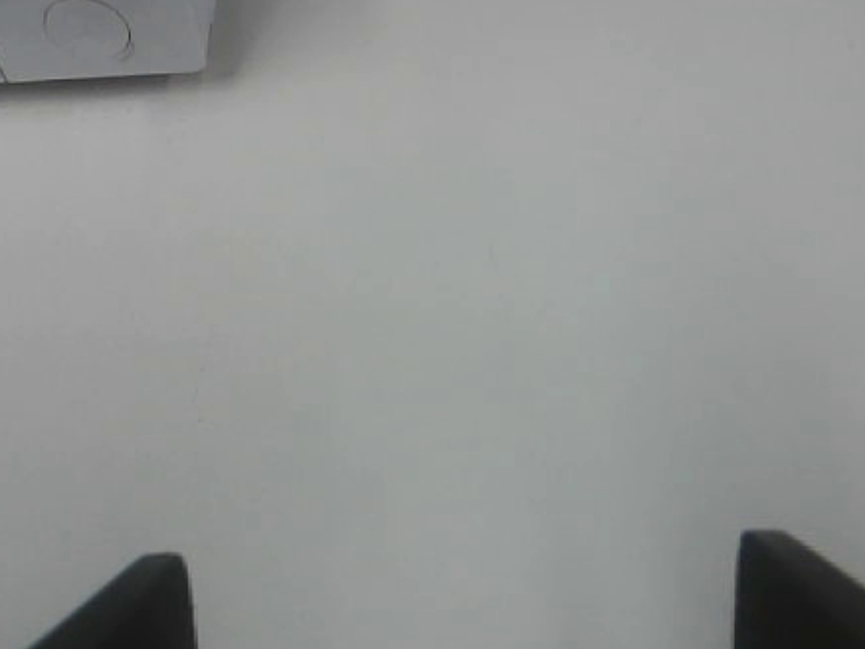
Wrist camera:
> What left-right and up-down translation of the end effector aligns it with the round button at [84, 26], leaving depth alone? Tell me briefly.
You'd go 15.5 centimetres to the left and 5.0 centimetres up.
> 25 centimetres forward along the gripper axis — would that still leave it short of the round button at [84, 26]? Write 1 for yes and 0 for no.
1
